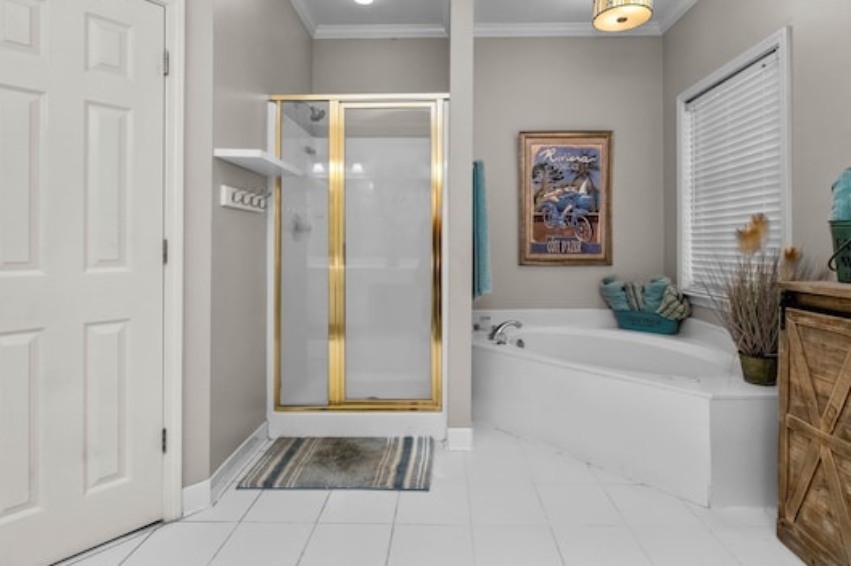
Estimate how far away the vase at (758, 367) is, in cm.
193.5
